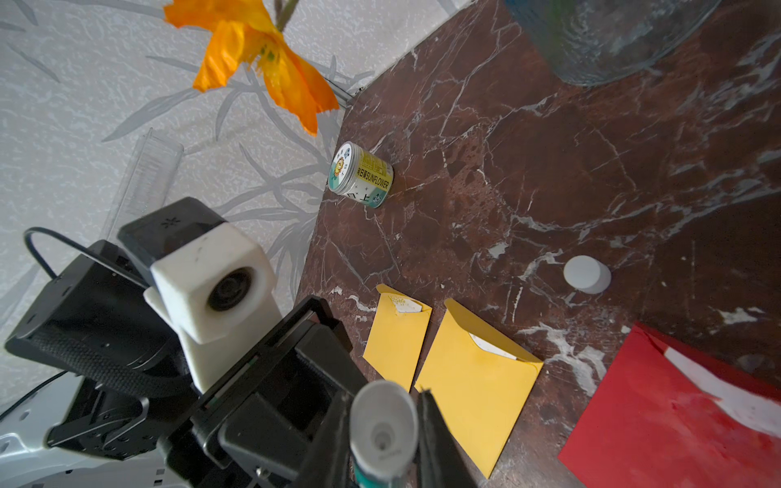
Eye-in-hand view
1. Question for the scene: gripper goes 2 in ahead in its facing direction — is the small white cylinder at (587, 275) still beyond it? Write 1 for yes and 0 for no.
1
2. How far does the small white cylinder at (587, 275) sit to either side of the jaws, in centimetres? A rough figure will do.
Right: 15 cm.
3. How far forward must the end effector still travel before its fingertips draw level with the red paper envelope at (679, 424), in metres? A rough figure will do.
Roughly 0.04 m.
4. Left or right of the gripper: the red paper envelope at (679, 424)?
Right.
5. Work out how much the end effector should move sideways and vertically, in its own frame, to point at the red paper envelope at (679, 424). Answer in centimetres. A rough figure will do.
Right: 17 cm / down: 7 cm.
